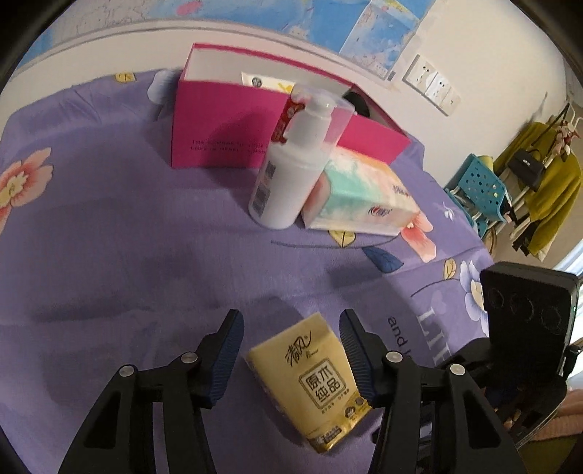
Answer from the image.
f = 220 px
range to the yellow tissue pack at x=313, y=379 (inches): 4.2
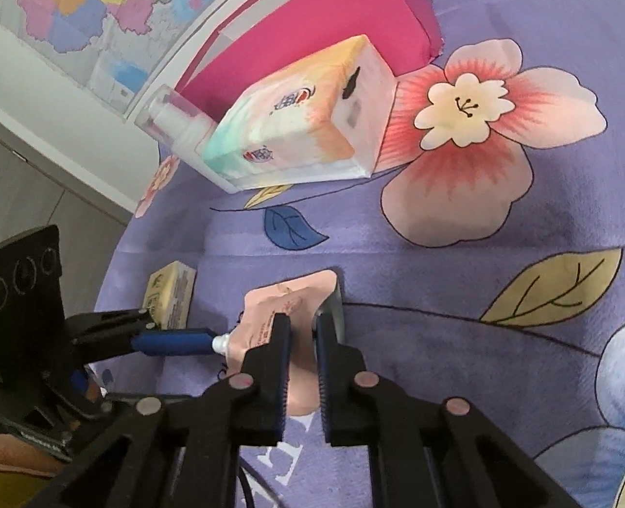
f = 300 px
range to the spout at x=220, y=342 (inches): 6.5
